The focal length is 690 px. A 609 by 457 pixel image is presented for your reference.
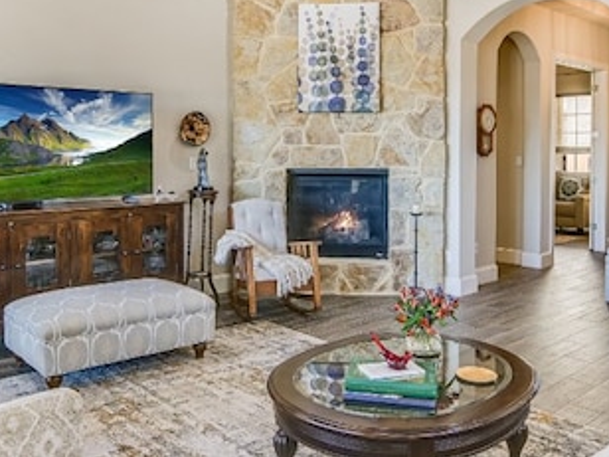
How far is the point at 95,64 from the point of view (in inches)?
213

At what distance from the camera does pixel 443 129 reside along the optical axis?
6.07 meters

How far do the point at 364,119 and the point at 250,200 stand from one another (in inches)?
51.5

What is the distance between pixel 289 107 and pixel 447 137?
1.46 meters

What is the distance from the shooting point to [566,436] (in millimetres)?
3242

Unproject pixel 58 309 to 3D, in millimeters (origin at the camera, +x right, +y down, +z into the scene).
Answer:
(-1338, 431, 3786)

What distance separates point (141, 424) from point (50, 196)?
7.63ft

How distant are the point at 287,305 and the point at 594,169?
4.85 metres

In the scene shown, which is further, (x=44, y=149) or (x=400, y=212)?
(x=400, y=212)

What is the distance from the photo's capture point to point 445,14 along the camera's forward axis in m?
5.95

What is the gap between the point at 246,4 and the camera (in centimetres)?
619

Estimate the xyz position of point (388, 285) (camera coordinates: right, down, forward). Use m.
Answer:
(0.76, 0.51, 6.33)

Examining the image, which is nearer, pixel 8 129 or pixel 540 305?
pixel 8 129

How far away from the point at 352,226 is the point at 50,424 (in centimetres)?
451

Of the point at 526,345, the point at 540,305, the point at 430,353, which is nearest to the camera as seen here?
the point at 430,353

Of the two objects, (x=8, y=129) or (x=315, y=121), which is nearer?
(x=8, y=129)

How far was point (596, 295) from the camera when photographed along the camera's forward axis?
20.4ft

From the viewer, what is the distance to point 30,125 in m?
4.87

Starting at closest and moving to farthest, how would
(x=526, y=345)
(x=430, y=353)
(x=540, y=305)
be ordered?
(x=430, y=353) < (x=526, y=345) < (x=540, y=305)

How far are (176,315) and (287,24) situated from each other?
3.24m

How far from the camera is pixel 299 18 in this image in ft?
20.2

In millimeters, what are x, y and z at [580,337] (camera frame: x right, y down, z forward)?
(1918, 742, 4886)

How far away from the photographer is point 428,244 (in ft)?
20.5
